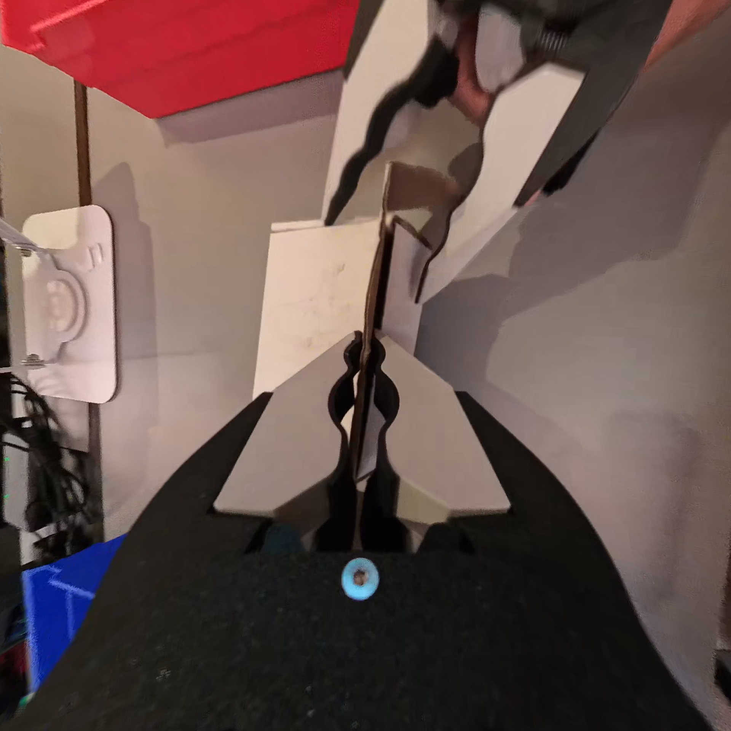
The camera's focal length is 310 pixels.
Query: Estimate the distance between the camera and the spot at pixel x=480, y=189. [mm] Tell me briefly.
Result: I'd estimate 130 mm.
Query: Next, the distance between the spot at pixel x=48, y=604 and the spot at pixel x=667, y=658. [mm] Tell me briefly.
Result: My estimate is 484 mm.
Query: Give me the range from the camera to the spot at pixel x=667, y=658. [mm] Tell me briefly.
Result: Looks like 202 mm.
Query: Tell me which of the spot at pixel x=676, y=621 and the spot at pixel x=21, y=414 is more distant from the lens. Tell me briefly.
Result: The spot at pixel x=21, y=414, it's more distant.
Query: Are the camera and the spot at pixel x=48, y=604 less than 600 mm apart?
Result: yes
Query: Find which of the spot at pixel x=674, y=444 and the spot at pixel x=447, y=257 lies farther from the camera. Tell me briefly.
Result: The spot at pixel x=674, y=444 is further away.
